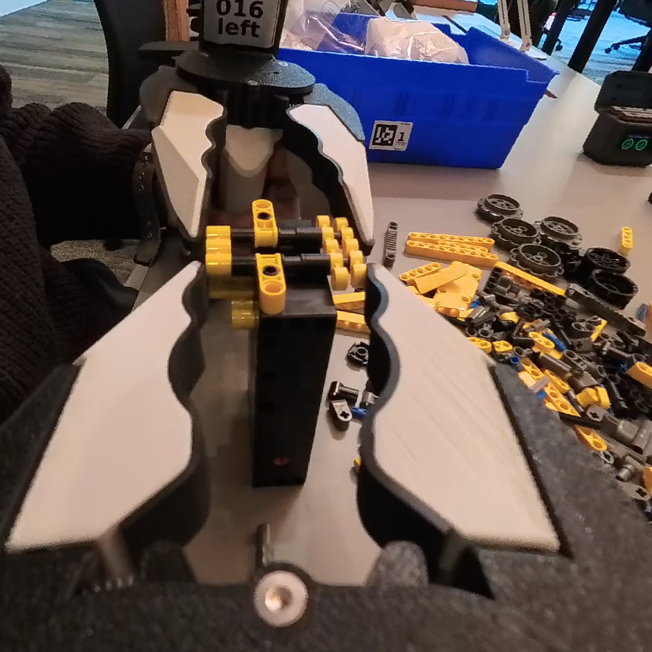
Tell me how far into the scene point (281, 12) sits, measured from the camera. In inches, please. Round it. Around 9in.
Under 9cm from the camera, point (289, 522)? No.
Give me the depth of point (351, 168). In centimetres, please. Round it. Point (351, 168) sits about 18cm away.
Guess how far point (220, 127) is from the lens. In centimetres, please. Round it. The depth is 20cm.
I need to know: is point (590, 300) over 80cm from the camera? No.
